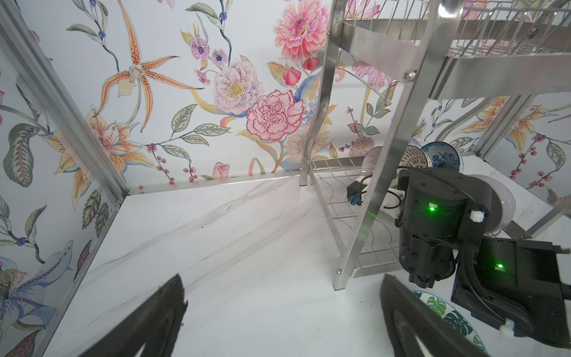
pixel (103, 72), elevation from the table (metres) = 0.269
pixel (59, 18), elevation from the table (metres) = 0.351
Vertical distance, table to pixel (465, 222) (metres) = 0.229
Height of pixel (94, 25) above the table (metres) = 0.342
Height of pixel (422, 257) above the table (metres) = 0.172
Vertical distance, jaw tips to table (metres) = 0.293
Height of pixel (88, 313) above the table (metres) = 0.000
